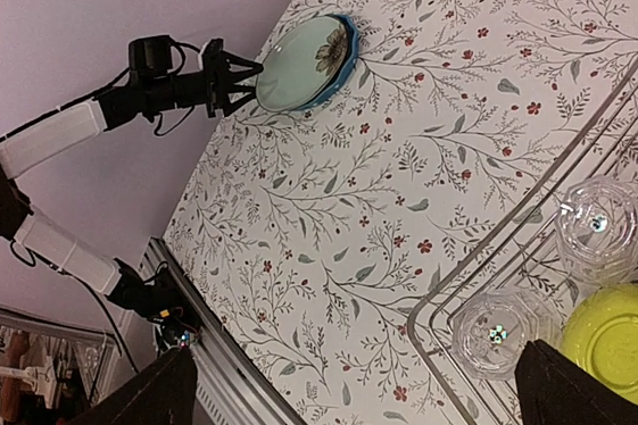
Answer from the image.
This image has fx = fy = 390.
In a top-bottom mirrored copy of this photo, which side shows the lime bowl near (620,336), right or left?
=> Right.
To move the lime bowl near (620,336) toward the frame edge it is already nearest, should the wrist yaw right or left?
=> Left.
